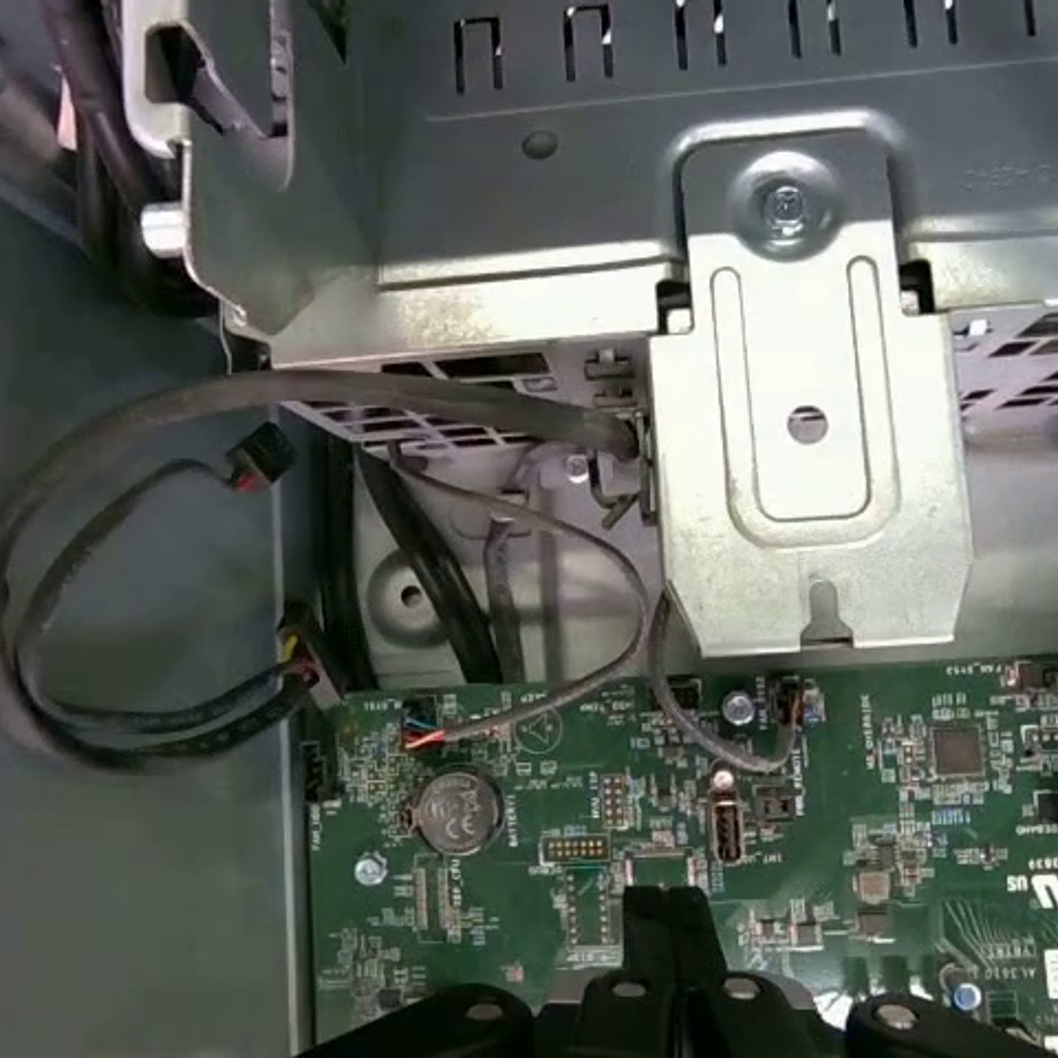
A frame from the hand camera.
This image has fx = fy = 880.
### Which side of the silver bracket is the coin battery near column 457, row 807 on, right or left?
left

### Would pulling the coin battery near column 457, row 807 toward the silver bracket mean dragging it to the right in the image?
yes

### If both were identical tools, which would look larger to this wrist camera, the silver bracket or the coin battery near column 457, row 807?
the silver bracket

